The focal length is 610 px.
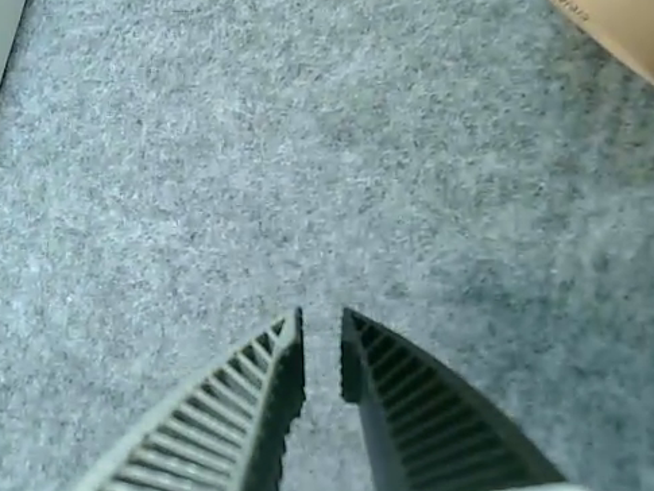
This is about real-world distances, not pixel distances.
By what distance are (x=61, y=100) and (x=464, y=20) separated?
0.515 ft

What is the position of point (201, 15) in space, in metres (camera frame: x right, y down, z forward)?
(-0.043, -0.079, 0.210)

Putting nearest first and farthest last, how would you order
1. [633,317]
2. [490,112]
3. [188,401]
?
[188,401] < [633,317] < [490,112]

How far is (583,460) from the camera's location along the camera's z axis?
135mm

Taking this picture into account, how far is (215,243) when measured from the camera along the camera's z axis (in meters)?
0.192

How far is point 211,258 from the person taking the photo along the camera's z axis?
0.192 meters

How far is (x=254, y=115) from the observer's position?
19.3 cm

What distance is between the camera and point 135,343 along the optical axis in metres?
0.200

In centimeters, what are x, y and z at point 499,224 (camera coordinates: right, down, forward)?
(4.4, -0.5, 15.2)

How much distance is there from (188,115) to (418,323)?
0.349 ft

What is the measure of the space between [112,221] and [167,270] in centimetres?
3.2

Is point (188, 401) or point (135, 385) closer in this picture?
point (188, 401)

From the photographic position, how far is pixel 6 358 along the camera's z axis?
0.227m

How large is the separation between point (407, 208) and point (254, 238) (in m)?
0.050

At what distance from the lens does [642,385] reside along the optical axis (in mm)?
132

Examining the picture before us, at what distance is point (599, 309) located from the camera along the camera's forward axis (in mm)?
138

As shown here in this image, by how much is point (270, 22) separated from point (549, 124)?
0.097 meters

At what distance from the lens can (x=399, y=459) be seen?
0.293ft

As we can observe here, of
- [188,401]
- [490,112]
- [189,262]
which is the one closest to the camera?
[188,401]

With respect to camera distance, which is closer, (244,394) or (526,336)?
(244,394)

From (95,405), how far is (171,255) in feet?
0.181

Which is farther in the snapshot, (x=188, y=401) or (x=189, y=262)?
(x=189, y=262)

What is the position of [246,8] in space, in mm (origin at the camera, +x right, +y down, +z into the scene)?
(-27, -78, 201)
